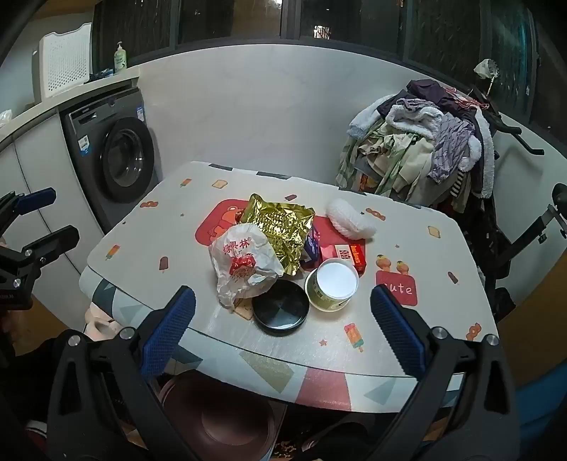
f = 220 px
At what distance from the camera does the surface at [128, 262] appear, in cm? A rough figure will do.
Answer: Estimated at 39 cm.
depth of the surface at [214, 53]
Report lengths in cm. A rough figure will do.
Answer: The depth is 86 cm.
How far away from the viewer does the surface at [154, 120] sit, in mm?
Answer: It's roughly 1093 mm from the lens.
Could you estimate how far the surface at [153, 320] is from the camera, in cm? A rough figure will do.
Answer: About 7 cm.
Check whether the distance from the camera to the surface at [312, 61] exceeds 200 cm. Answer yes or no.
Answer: No
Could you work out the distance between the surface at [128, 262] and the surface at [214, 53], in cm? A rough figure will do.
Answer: Just about 112 cm.
